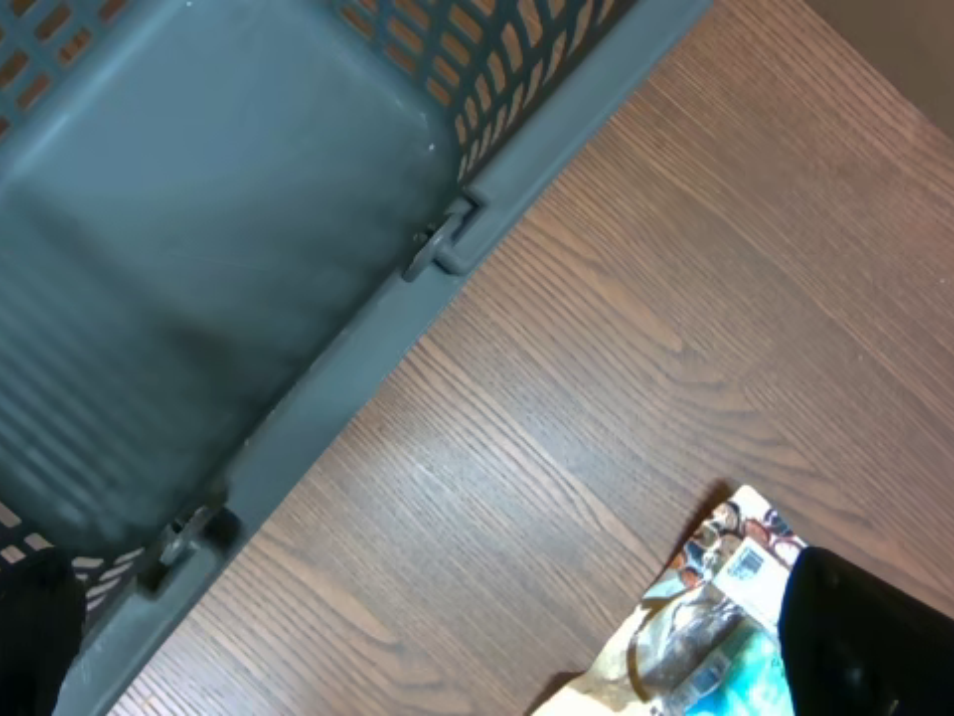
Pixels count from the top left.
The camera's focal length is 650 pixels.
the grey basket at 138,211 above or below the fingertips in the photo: above
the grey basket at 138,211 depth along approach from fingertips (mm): 325
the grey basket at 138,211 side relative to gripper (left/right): left
